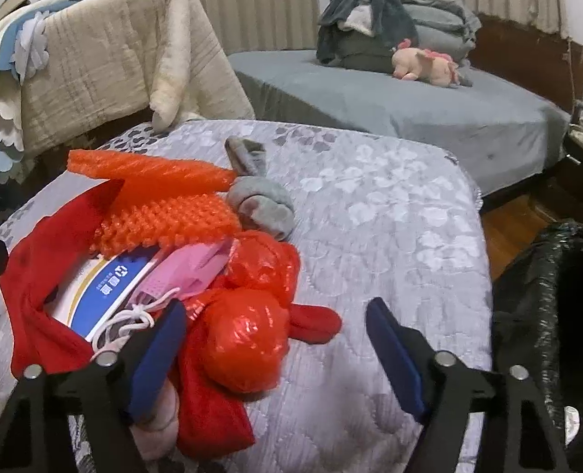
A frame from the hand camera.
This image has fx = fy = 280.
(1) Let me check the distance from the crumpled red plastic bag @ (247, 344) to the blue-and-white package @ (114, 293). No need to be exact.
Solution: 9 cm
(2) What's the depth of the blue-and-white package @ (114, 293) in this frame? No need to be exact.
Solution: 14 cm
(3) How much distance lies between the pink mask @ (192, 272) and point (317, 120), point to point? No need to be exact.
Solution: 67 cm
